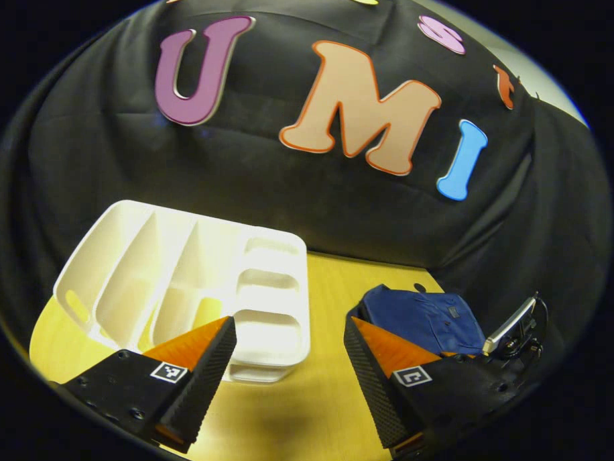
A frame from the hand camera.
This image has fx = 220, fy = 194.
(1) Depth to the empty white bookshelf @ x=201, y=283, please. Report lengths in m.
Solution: 0.392
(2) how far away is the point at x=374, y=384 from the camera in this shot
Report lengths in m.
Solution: 0.070
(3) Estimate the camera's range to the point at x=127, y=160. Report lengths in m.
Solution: 0.365
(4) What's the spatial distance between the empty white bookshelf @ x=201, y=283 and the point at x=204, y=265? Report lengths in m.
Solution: 0.056
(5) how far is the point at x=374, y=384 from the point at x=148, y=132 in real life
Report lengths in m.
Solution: 0.580
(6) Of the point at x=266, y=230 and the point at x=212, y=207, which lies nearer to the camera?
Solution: point at x=266, y=230
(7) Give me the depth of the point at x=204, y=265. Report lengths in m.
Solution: 0.373
